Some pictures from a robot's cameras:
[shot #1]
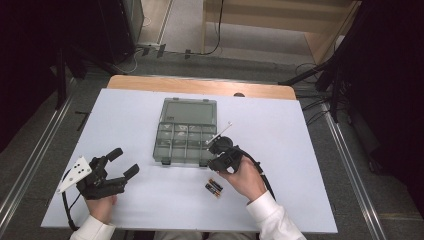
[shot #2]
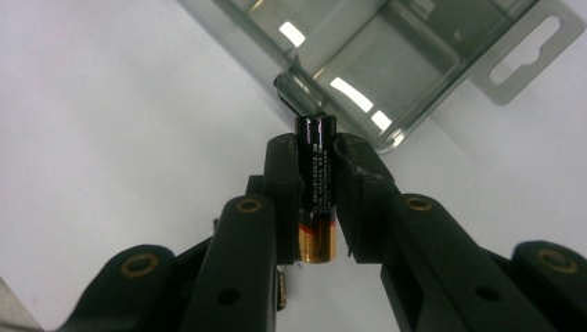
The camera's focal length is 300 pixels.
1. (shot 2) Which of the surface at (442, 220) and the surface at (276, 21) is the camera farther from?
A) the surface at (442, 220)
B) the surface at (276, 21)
B) the surface at (276, 21)
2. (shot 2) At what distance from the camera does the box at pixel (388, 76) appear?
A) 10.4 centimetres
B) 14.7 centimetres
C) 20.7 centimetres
B) 14.7 centimetres
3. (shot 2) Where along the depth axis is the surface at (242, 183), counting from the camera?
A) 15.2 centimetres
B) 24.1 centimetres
A) 15.2 centimetres
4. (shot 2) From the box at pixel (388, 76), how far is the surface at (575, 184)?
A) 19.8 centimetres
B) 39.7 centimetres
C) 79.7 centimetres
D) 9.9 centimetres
D) 9.9 centimetres
